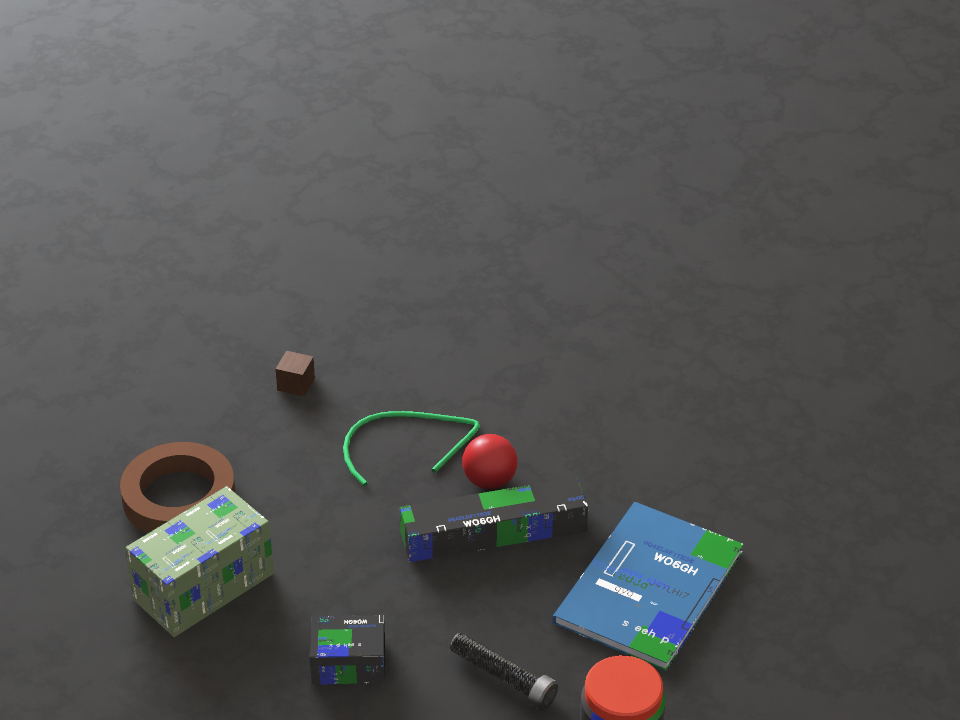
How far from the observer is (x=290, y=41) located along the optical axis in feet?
9.06

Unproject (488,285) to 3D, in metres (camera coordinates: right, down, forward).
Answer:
(0.010, -0.086, 2.370)

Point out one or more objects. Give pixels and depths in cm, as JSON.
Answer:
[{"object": "box", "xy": [347, 649], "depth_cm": 190.3}, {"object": "book", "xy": [648, 585], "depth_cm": 200.2}]

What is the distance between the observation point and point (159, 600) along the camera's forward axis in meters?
1.95

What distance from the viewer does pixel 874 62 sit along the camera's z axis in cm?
272.6

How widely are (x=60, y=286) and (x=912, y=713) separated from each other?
3.549 feet

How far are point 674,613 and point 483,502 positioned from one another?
224mm

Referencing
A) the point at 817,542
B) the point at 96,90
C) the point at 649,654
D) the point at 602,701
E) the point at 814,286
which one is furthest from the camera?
the point at 96,90

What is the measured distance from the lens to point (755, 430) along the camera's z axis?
218.7 centimetres

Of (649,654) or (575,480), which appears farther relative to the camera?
(575,480)

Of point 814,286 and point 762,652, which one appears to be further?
point 814,286

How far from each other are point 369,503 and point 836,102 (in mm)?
930

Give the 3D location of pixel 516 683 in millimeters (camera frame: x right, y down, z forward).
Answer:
(34, 299, 1900)

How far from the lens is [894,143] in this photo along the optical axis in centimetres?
258.6

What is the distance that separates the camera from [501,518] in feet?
6.68

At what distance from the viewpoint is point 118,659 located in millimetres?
1945

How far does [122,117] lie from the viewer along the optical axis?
2.63 meters

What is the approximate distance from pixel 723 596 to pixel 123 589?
1.929 ft
